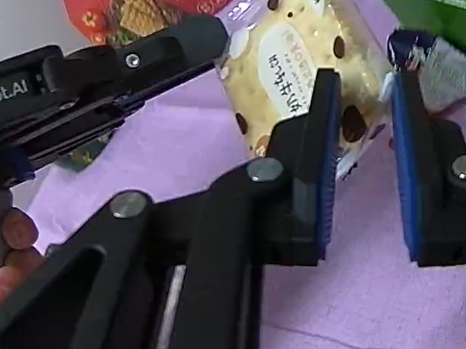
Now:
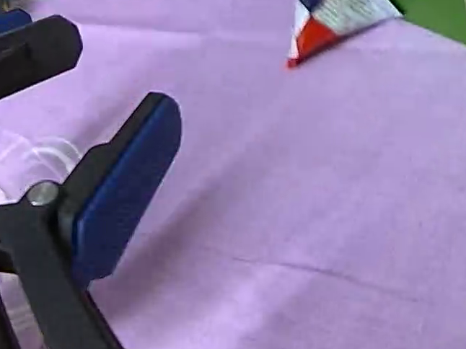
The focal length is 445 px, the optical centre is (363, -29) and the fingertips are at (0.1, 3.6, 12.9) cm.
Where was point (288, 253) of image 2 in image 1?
[400, 341]
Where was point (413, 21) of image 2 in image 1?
out of view
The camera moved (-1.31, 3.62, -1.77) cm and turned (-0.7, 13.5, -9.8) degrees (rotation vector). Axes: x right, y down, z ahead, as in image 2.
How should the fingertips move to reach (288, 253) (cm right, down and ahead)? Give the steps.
In image 1: (400, 341)
Lens distortion: too large to triangulate
Estimated depth: about 15.5 cm
Right of the camera: about -3.1 cm
Down from the camera: about 11.6 cm
From the fingertips = (right, down, depth) - fingertips = (-3.1, 11.6, 15.5) - (0.1, 3.6, 12.9) = (-3.2, 8.0, 2.6) cm
Would closing now pinch that exact spot? no
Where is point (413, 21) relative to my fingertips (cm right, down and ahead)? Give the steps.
In image 1: out of view, so can't triangulate
Estimated depth: about 23.7 cm
Right of the camera = (x - centre x) * depth / focal length = (413 - 363) * 23.7 / 445 = 2.7 cm
Down from the camera = (y - centre y) * depth / focal length = (21 - (-29)) * 23.7 / 445 = 2.7 cm
From the fingertips = (right, down, depth) - fingertips = (2.7, 2.7, 23.7) - (0.1, 3.6, 12.9) = (2.6, -0.9, 10.8) cm
Would closing now pinch that exact spot? no
